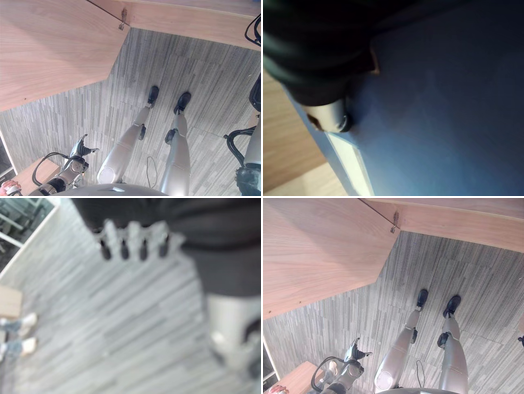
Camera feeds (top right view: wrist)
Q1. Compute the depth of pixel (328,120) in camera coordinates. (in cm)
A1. 9.8 centimetres or so.

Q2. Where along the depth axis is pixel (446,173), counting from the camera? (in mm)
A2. About 85 millimetres from the camera.

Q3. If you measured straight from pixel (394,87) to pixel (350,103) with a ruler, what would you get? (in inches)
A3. Somewhere around 2.1 inches.

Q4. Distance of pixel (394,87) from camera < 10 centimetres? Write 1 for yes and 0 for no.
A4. 1

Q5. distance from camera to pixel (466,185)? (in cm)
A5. It's about 8.0 centimetres away.

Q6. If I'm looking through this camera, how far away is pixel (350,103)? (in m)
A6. That's 0.116 metres.

